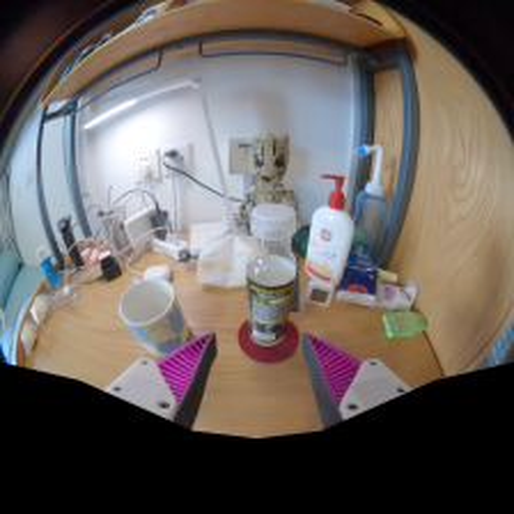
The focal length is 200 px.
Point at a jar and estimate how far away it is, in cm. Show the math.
Location: (271, 271)
Edges: (246, 275), (294, 275)
Apparent size = 294 − 246 = 48 px
Actual size ≈ 5.0 cm
Distance = focal length × actual size / apparent size = 200 × 5.0 / 48 = 20.8 cm
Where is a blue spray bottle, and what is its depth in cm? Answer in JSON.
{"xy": [372, 205], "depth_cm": 34.0}
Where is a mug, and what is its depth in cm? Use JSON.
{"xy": [150, 308], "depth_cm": 27.0}
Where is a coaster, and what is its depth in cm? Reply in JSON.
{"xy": [287, 345], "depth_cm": 27.2}
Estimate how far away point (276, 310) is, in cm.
22.3
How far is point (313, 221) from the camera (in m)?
0.337
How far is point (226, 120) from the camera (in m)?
0.407
